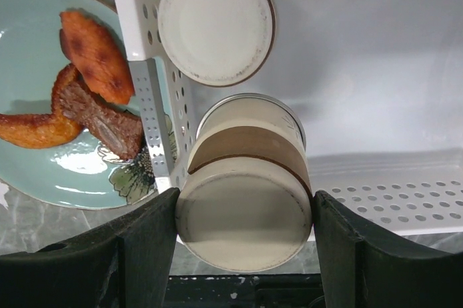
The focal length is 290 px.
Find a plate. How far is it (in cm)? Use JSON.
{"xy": [215, 31], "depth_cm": 16.1}
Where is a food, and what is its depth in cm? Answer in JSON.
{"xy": [90, 47], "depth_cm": 21.8}
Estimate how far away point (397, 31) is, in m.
0.24
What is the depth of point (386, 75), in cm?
25.7
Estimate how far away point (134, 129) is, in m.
0.26
